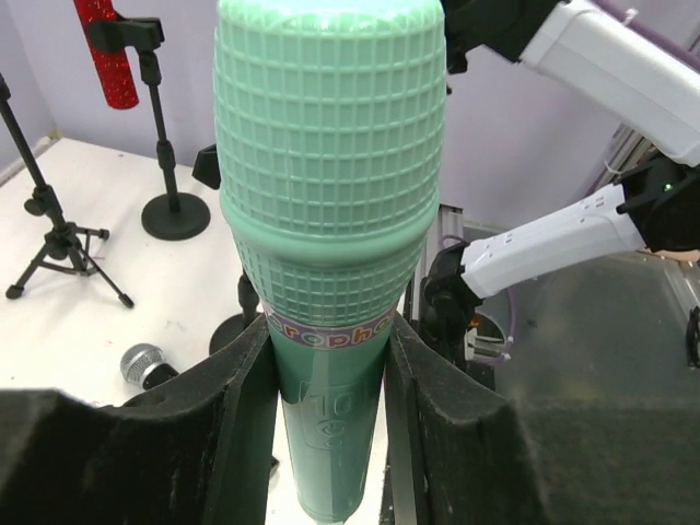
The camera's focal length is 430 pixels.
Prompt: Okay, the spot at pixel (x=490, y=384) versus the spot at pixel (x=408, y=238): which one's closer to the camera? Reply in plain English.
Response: The spot at pixel (x=408, y=238) is closer.

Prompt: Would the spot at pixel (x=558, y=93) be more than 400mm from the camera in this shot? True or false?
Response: true

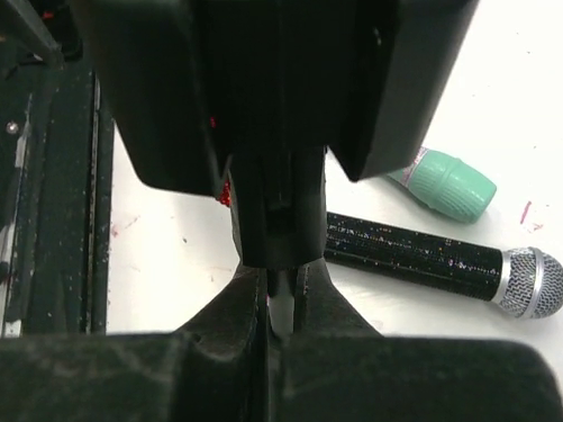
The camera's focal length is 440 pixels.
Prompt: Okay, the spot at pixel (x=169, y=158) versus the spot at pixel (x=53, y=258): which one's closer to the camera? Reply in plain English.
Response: The spot at pixel (x=169, y=158) is closer.

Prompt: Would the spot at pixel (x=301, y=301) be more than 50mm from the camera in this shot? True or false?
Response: true

